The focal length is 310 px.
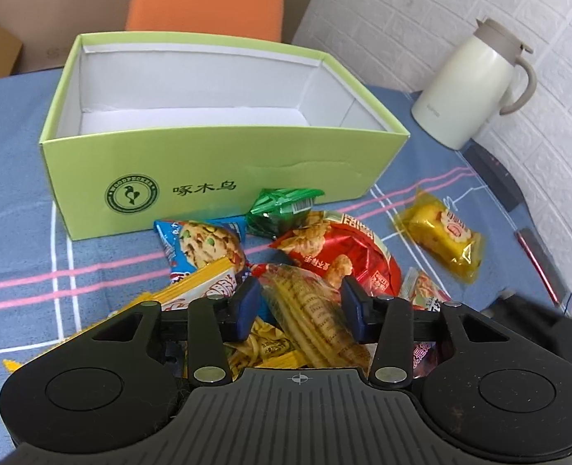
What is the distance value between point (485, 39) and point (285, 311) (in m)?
0.545

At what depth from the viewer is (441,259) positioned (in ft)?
1.014

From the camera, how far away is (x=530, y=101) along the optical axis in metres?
0.415

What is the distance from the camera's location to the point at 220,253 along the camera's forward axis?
0.633 ft

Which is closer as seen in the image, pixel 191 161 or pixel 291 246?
pixel 191 161

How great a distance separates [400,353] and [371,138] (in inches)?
7.81

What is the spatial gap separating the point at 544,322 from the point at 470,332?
9.4cm

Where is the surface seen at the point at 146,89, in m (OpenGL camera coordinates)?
(-0.146, 0.143, -0.268)

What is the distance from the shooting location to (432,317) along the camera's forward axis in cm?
9.7

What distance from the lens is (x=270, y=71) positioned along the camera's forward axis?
12.40 inches

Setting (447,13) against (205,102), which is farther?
(447,13)

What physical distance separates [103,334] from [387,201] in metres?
0.316

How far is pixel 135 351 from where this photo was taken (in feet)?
0.222

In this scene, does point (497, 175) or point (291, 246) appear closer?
point (291, 246)

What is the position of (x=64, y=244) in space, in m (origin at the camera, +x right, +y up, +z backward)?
(-0.158, -0.011, -0.178)

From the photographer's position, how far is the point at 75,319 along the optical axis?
155mm

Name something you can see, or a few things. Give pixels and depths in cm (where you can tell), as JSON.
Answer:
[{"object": "single lime-green box", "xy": [223, 181], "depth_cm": 20.4}, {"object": "blue cookie packet", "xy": [202, 245], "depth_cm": 19.2}, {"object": "blue tablecloth", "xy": [9, 185]}, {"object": "yellow-striped bag", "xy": [198, 284], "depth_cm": 16.0}]

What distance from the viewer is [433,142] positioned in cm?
50.0
